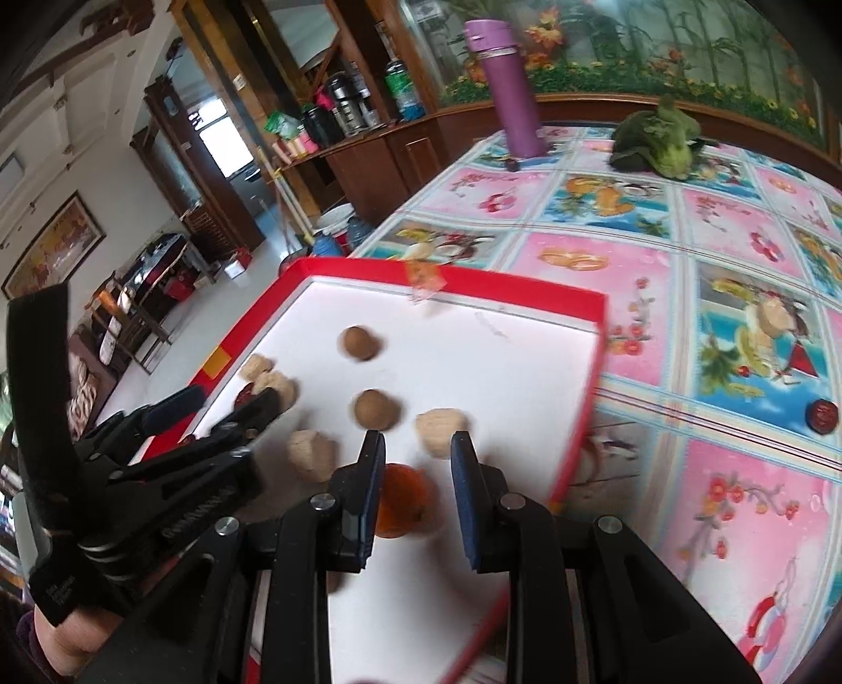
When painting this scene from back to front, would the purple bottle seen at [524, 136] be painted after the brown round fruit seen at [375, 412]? no
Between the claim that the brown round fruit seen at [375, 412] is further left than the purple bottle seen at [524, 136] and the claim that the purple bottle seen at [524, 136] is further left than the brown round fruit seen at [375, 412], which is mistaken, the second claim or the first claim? the second claim
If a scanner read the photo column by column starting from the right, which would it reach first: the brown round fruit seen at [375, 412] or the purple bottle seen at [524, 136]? the purple bottle
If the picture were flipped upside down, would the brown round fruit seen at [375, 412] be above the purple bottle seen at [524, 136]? yes
